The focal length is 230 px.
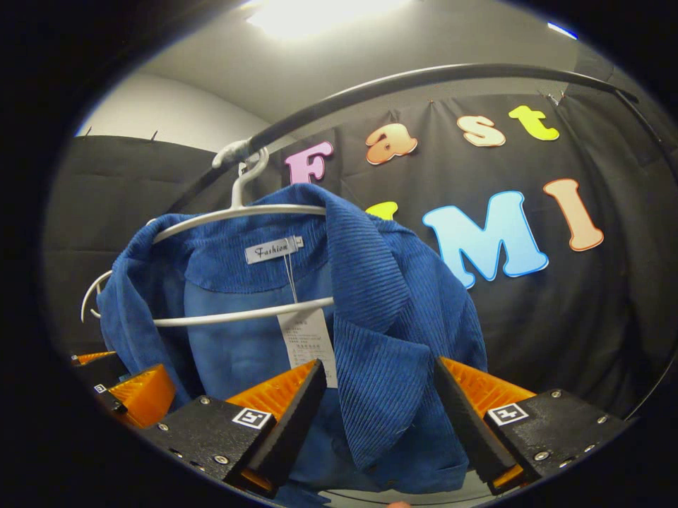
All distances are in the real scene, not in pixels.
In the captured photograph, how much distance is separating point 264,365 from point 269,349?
0.062ft

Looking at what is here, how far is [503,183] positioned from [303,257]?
0.73m

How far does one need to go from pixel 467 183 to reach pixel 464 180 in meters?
0.02

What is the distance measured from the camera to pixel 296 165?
3.402ft

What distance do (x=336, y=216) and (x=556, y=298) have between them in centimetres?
70.9

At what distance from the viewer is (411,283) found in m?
0.17

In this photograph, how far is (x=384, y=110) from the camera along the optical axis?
88.1cm

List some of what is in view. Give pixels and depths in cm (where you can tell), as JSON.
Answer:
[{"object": "jacket", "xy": [383, 303], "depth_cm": 14.8}, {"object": "rail", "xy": [419, 77]}, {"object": "black booth cloth", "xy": [595, 317]}]

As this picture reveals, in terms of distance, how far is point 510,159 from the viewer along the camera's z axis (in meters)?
0.56

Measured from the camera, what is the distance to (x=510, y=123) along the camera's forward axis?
0.57 metres

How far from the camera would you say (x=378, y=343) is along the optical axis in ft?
0.47

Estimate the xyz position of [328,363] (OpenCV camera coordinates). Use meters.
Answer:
(-0.013, 0.105, 0.173)

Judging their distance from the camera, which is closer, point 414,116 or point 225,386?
point 225,386

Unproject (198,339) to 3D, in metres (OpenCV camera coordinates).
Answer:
(-0.131, 0.083, 0.160)

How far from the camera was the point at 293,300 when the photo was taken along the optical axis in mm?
188

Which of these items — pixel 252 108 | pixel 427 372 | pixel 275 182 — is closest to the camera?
pixel 427 372

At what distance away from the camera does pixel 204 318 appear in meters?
0.16

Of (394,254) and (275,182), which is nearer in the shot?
(394,254)
